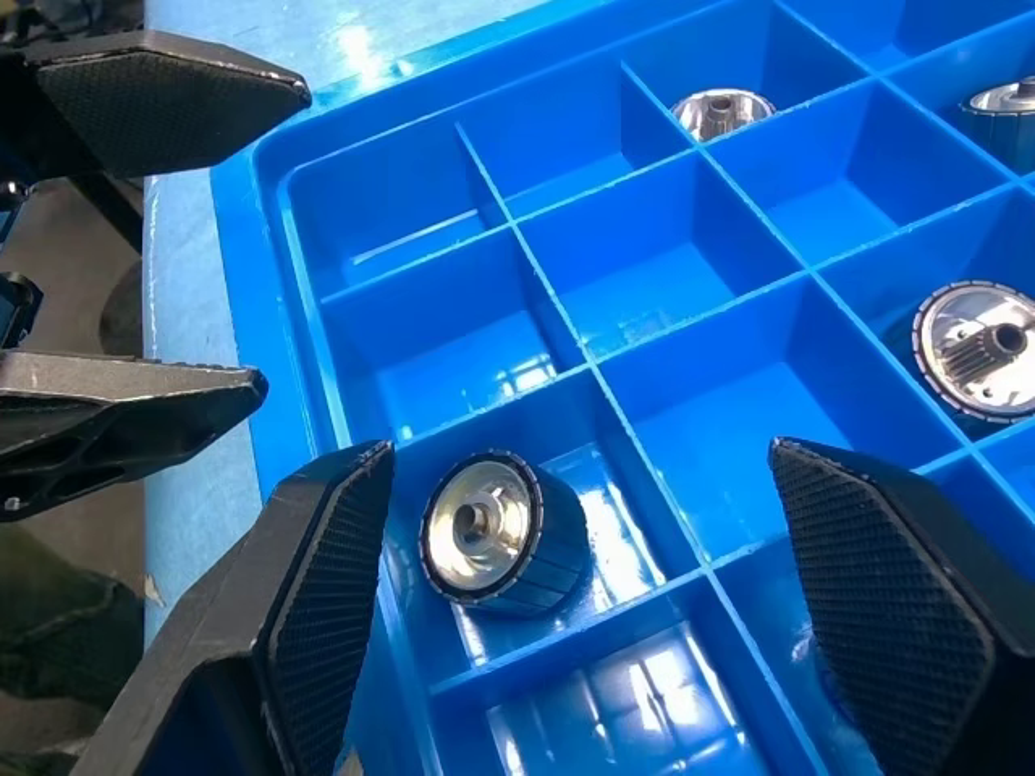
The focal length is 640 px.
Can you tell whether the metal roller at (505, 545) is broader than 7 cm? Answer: No
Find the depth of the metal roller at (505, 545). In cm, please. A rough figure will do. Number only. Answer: 14
